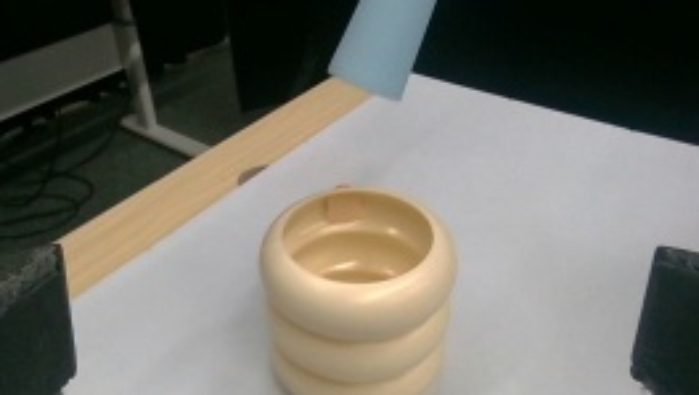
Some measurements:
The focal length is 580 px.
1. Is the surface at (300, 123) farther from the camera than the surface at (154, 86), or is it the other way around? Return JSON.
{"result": "surface at (154, 86)"}
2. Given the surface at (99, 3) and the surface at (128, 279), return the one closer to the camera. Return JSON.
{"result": "surface at (128, 279)"}
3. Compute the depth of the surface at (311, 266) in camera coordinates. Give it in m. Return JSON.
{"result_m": 0.341}
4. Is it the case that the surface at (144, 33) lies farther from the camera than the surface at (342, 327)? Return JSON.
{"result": true}
